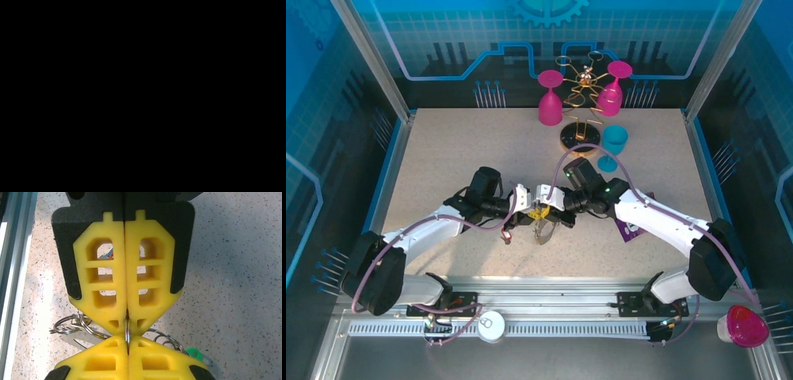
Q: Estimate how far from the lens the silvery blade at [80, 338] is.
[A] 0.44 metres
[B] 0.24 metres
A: [B]
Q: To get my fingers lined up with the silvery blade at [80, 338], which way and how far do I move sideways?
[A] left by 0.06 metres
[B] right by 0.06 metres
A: [A]
